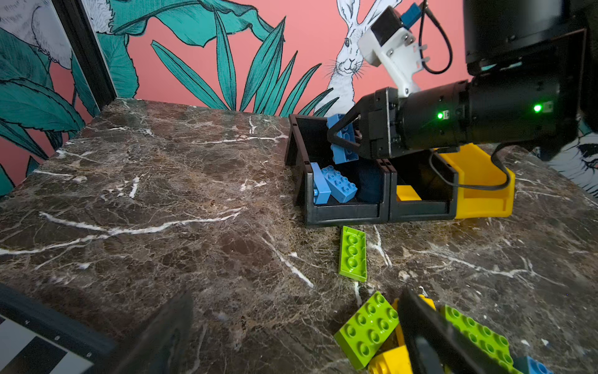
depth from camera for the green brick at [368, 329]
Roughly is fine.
~20 cm
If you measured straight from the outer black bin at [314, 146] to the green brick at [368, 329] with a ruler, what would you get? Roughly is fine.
~28 cm
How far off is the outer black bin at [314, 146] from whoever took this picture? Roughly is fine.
~40 cm
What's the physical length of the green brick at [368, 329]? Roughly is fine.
~6 cm
